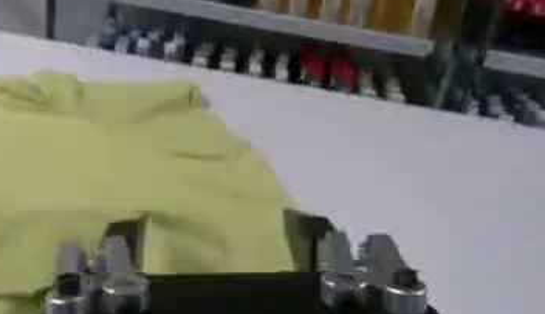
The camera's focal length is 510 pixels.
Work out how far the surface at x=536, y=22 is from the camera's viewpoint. 49.5 in
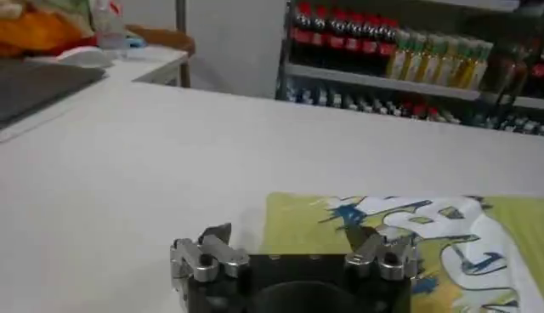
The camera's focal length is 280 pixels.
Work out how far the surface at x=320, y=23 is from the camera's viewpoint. 46.7 in
